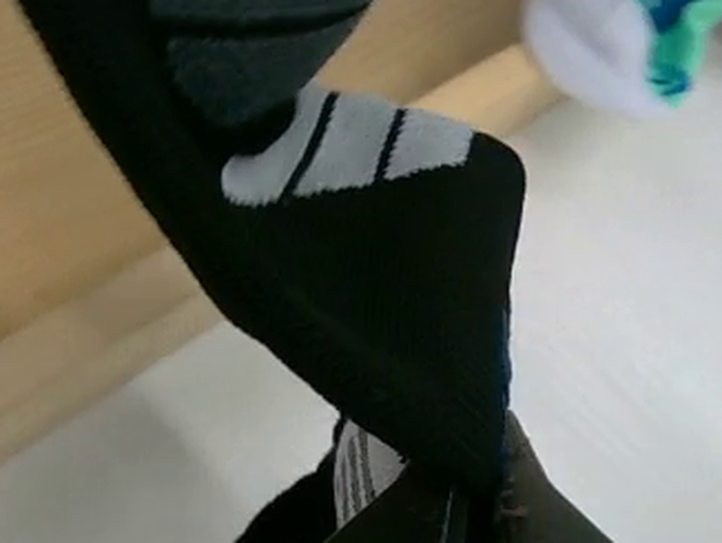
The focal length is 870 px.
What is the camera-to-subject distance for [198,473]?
27.7 cm

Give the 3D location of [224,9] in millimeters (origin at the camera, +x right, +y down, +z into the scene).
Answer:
(-13, -25, 86)

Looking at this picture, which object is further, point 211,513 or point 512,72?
point 512,72

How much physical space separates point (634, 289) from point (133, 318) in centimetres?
20.4

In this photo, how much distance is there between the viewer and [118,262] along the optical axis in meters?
0.29

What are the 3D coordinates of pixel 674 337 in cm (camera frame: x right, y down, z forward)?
(12.9, 2.7, 34.4)

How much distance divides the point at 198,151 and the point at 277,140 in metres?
0.02

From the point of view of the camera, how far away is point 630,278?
1.147 feet

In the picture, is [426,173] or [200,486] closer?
[426,173]

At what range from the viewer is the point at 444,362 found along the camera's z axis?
0.11m

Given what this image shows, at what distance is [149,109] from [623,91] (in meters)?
0.26

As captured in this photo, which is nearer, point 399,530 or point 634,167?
point 399,530

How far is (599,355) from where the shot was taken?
0.33 meters

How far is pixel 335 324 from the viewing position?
0.10 meters

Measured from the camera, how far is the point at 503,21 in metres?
0.38

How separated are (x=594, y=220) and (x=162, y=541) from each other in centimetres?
20.8

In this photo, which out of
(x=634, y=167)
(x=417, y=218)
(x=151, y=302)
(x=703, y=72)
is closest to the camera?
(x=417, y=218)

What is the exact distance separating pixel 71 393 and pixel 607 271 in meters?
0.21

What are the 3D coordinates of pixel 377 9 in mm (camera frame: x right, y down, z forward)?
(8, -106, 362)

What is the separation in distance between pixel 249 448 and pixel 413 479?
0.18 meters

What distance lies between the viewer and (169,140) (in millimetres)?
89

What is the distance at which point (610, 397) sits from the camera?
0.33 m

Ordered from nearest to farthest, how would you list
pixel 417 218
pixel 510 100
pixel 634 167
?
pixel 417 218 < pixel 510 100 < pixel 634 167
